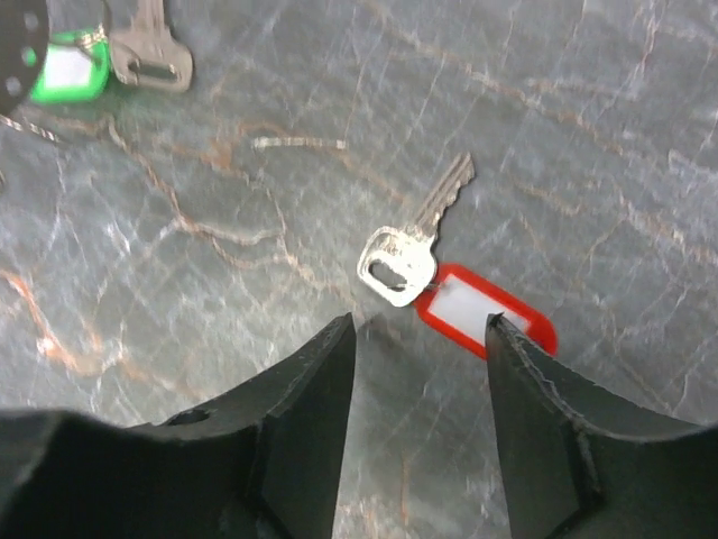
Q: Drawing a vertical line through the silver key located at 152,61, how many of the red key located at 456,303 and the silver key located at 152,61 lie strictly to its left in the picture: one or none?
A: None
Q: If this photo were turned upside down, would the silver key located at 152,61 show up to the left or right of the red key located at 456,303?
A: Right
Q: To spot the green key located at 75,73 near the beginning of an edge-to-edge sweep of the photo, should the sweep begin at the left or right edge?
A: Left
